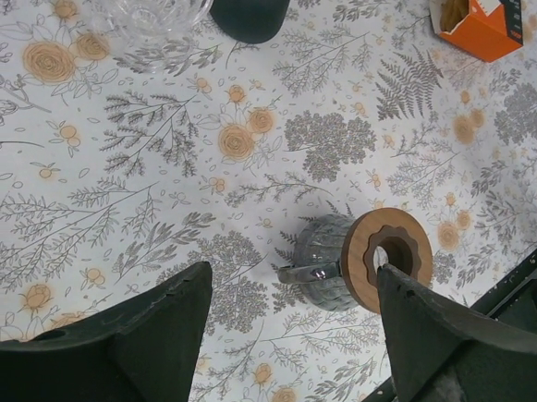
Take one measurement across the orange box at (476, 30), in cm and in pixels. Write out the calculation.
True size ≈ 13.4 cm
Edges: (434, 30), (521, 30)
Apparent size = 521 - 434 = 87 px
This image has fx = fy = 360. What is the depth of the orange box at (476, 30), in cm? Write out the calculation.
Distance = focal length × true size / apparent size = 360 × 13.4 / 87 = 55.4 cm
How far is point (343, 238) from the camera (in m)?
0.345
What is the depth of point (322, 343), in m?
0.412
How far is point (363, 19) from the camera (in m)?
0.491
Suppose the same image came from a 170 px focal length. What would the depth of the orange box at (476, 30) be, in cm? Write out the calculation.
Distance = focal length × true size / apparent size = 170 × 13.4 / 87 = 26.2 cm
